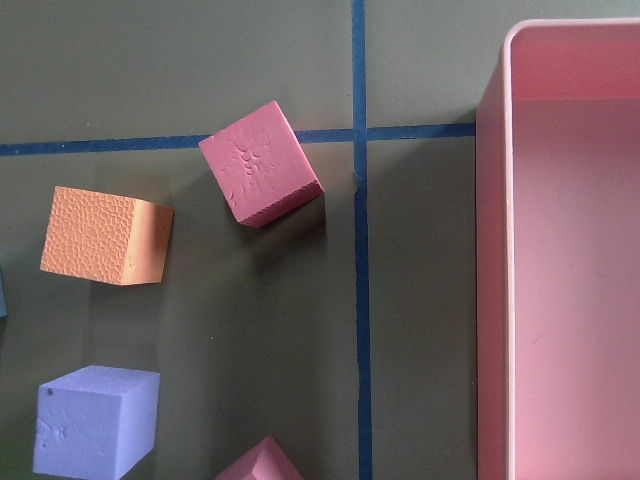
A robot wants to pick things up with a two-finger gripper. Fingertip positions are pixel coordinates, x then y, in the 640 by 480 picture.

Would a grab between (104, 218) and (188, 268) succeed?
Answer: No

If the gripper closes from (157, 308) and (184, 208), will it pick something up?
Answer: No

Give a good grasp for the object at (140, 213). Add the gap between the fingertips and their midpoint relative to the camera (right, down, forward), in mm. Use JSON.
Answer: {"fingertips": [[105, 285], [119, 188]], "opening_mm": 73, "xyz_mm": [-155, -1, 343]}

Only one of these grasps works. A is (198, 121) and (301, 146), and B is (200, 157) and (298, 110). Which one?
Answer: B

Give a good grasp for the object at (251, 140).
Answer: [[218, 196], [316, 143]]

